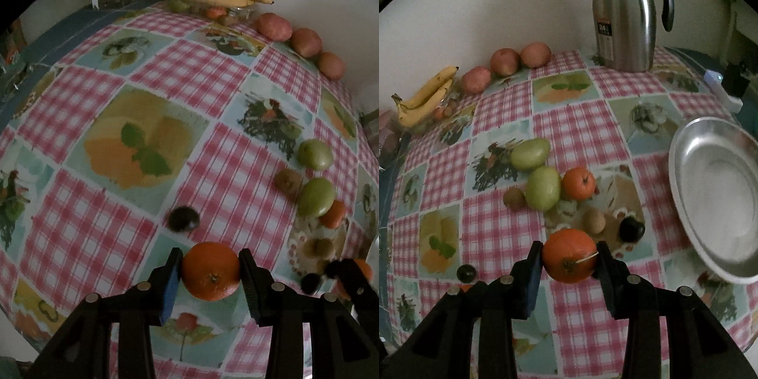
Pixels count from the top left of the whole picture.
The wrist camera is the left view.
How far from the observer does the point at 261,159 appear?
0.603 feet

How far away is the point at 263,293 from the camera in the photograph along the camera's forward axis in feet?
0.21

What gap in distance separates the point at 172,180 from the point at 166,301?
0.11 meters

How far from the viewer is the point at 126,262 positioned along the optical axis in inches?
5.63

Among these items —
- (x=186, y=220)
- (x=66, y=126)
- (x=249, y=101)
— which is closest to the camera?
(x=186, y=220)

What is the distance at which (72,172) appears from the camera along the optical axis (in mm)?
153

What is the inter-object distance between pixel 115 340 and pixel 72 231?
0.377 ft

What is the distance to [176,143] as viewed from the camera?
17.4 cm

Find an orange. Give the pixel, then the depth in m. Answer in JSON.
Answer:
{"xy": [210, 271], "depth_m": 0.091}

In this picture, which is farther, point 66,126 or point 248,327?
point 66,126

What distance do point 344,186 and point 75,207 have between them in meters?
0.35

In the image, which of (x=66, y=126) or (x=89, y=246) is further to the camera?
(x=66, y=126)

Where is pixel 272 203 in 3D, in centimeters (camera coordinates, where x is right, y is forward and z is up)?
(8.8, 17.5, -1.4)

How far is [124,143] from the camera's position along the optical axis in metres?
0.17

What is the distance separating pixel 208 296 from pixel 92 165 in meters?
0.15

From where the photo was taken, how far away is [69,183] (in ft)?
0.49

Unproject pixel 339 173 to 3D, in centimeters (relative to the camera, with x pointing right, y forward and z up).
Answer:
(22.4, 20.1, 3.1)

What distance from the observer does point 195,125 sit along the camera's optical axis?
18.1 cm
